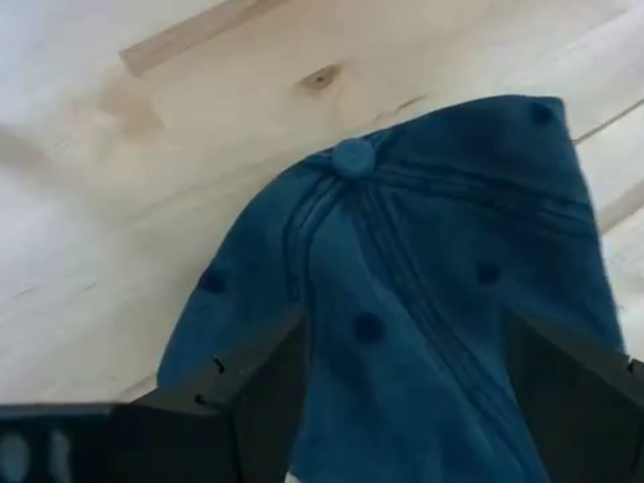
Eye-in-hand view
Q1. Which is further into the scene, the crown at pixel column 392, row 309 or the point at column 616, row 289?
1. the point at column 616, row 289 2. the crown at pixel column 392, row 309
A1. 1

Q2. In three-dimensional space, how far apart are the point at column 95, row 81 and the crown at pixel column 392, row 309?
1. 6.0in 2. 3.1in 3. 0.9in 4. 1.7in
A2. 1

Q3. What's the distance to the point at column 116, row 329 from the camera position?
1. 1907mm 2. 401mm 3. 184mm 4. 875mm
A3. 3

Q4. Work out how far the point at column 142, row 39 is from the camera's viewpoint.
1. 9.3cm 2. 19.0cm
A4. 2

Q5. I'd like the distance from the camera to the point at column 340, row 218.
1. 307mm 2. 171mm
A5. 2

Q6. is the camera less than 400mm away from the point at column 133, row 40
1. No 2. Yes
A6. 2

